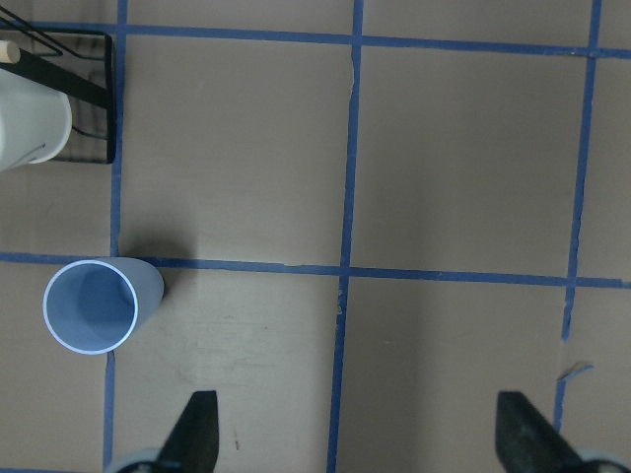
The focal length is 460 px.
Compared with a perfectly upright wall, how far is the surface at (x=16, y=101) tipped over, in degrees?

About 6 degrees.

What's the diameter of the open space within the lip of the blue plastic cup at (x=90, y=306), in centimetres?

About 7.4 centimetres.

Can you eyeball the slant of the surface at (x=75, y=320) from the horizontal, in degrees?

About 84 degrees.

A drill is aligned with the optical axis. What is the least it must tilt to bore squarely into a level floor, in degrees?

About 3 degrees.

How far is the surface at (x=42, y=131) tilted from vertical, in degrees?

About 2 degrees.

